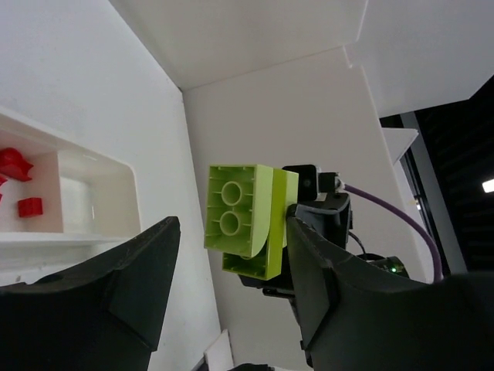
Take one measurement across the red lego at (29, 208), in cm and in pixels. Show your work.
True size ≈ 1.7 cm
Edges: (28, 198), (31, 216)
Size in pixels = √((31 − 28)² + (216 − 198)²) = 18 px
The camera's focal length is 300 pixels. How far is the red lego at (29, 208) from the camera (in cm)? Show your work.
Distance from the camera = focal length × true size ÷ size in pixels = 300 × 1.7 ÷ 18 = 28.3 cm
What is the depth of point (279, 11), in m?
0.709
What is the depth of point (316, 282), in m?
0.090
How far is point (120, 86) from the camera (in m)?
0.529
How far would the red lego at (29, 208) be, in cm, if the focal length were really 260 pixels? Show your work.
Distance from the camera = focal length × true size ÷ size in pixels = 260 × 1.7 ÷ 18 = 24.6 cm
